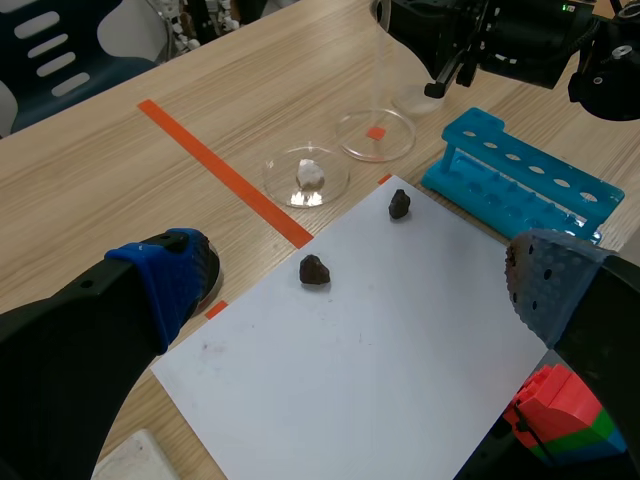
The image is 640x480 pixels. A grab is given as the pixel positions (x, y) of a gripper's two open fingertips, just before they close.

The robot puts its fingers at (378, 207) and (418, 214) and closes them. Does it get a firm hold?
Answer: Yes

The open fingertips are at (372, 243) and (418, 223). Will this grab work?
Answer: No

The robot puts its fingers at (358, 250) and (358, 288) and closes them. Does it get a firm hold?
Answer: No

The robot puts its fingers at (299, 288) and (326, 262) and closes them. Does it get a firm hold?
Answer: Yes

